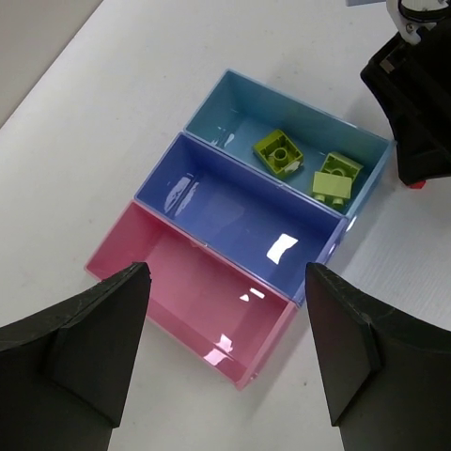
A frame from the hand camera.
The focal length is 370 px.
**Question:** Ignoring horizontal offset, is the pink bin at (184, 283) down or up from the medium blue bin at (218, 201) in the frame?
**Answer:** down

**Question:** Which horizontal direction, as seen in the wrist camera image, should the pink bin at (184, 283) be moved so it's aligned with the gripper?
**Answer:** right

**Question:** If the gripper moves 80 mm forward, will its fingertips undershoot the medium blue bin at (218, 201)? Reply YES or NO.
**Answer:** YES

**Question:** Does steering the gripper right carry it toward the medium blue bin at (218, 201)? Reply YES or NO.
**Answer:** NO

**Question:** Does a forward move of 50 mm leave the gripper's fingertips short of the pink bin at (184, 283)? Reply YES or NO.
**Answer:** YES

